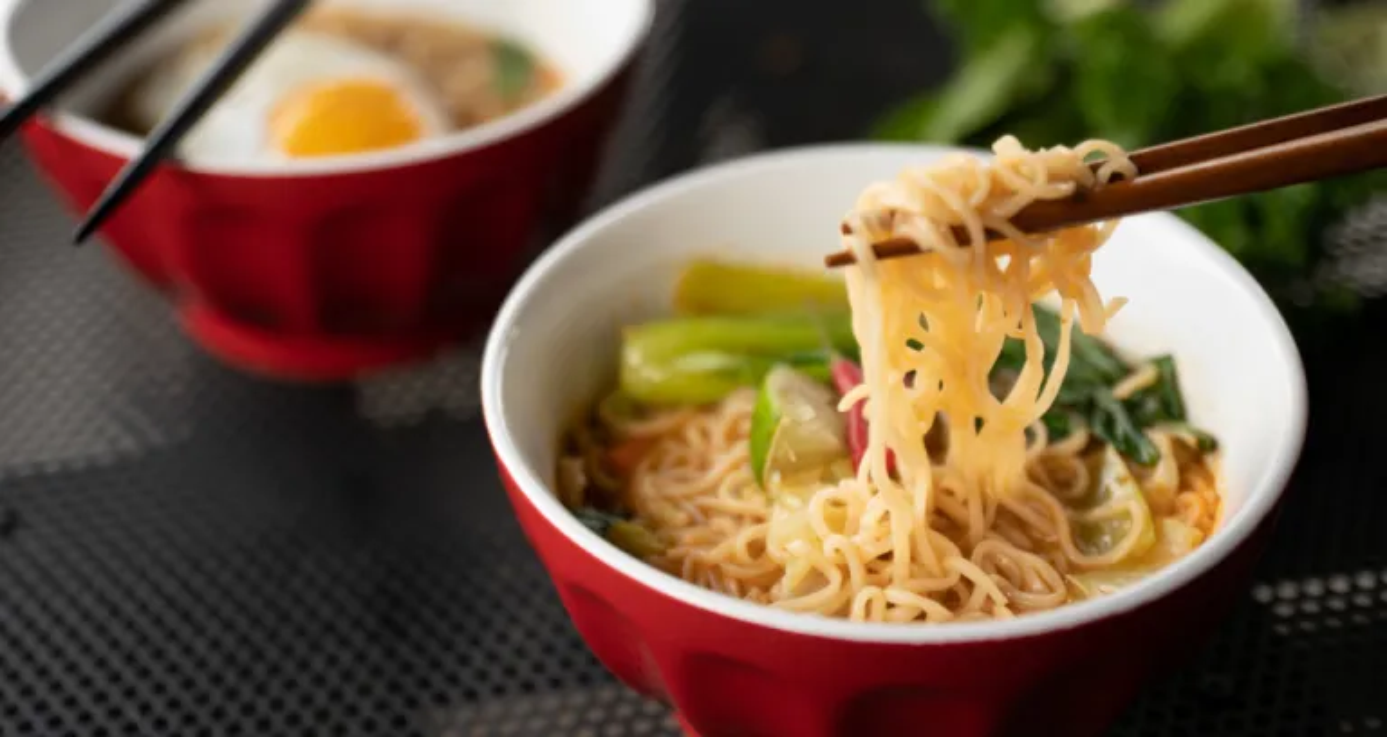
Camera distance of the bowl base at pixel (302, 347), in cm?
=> about 53.8cm
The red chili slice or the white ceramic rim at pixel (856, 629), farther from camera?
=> the red chili slice
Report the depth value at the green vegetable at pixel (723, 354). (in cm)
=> about 46.4cm
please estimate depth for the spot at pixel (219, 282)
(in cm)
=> about 51.7cm
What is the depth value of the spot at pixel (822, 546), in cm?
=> about 41.3cm
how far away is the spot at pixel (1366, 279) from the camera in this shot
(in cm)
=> about 54.6cm
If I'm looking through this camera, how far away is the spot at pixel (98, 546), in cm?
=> about 49.2cm
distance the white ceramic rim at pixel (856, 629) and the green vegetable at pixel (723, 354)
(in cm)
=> about 10.7cm
